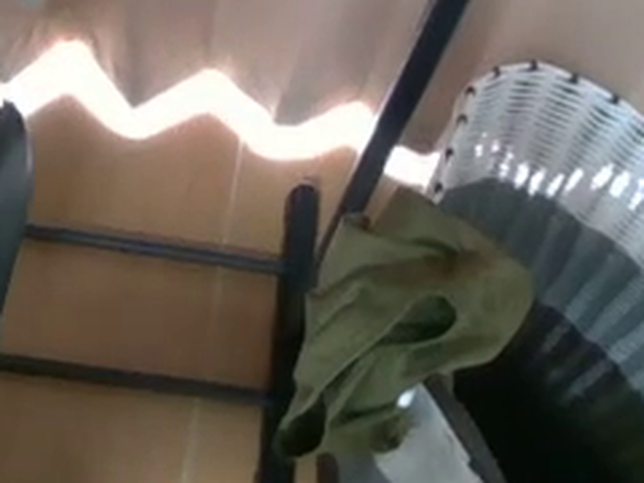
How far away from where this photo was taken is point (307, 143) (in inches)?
43.78

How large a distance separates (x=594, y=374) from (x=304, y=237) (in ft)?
1.183

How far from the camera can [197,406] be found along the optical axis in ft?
3.180

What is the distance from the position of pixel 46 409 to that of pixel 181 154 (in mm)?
350

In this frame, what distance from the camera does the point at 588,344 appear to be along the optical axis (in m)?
0.897

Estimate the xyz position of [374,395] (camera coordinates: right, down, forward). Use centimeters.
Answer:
(3.2, 9.5, 55.3)

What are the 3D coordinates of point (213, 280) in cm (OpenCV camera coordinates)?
(-12.9, 4.5, 103.4)

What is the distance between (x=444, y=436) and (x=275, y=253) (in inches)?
22.09

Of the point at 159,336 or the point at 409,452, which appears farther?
the point at 159,336

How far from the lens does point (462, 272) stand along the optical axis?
0.531 meters

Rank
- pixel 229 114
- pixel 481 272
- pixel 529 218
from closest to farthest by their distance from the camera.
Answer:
pixel 481 272, pixel 529 218, pixel 229 114

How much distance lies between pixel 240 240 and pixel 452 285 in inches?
22.83

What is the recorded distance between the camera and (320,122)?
110.7 centimetres

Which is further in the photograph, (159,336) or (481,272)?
(159,336)

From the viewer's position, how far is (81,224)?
1042 mm

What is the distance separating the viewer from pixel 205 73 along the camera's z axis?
1046mm

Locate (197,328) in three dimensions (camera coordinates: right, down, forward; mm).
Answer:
(-144, 99, 1011)

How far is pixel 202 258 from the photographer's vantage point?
103.9 centimetres

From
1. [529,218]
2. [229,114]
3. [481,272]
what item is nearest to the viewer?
[481,272]

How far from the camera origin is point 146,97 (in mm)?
1085

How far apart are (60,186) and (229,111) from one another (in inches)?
9.09

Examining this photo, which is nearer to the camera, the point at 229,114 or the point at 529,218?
the point at 529,218

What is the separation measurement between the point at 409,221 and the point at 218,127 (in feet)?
1.948
